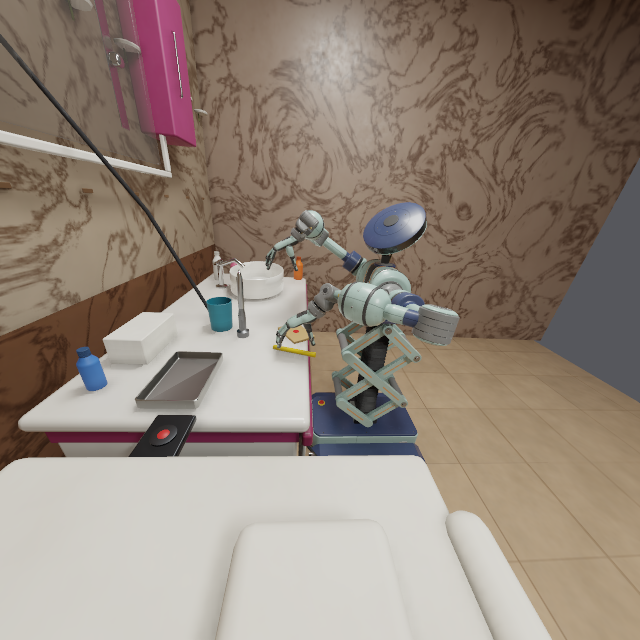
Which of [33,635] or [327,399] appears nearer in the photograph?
[33,635]

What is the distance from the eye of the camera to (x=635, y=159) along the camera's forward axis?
7.541 ft

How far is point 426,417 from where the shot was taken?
5.905ft

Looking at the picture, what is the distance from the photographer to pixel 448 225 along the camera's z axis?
2456 mm

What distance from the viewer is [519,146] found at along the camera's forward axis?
86.38 inches

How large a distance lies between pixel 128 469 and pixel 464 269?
121.54 inches

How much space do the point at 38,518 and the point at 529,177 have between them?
3.536 meters

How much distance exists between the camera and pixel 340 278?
8.621ft

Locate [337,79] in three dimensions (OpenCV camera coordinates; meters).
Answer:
(0.140, -1.926, 1.919)

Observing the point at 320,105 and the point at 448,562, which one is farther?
the point at 320,105

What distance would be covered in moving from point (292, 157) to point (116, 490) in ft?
8.016

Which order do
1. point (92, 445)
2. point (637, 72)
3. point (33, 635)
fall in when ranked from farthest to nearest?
point (637, 72)
point (92, 445)
point (33, 635)

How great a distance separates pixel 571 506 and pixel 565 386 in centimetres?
143.5

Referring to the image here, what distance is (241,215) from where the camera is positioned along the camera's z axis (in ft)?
7.544

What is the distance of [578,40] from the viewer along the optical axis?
190.6 centimetres

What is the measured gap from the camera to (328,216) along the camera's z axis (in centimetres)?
235.0

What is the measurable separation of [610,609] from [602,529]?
1.258 feet

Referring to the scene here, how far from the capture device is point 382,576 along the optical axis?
0.885ft

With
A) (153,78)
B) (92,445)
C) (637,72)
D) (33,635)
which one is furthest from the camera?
(637,72)

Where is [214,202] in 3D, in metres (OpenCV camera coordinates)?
(-0.985, -1.098, 2.238)

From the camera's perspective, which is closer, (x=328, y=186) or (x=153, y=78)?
(x=153, y=78)

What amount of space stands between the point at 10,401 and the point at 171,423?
0.633 m

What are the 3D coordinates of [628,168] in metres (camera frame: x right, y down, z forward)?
(2.998, -1.472, 2.329)
